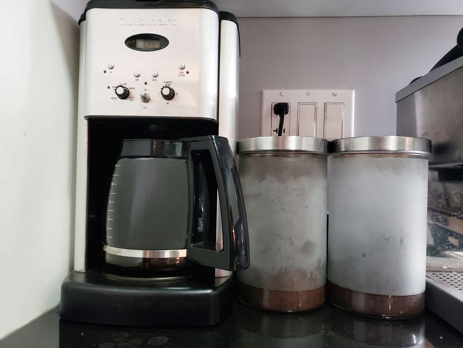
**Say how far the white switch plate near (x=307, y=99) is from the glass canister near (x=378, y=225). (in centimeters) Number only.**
31.1

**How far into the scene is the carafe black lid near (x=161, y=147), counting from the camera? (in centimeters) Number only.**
51.9

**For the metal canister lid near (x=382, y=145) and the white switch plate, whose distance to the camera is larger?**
white switch plate

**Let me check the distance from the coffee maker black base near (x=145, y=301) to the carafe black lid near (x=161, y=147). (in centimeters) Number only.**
18.4

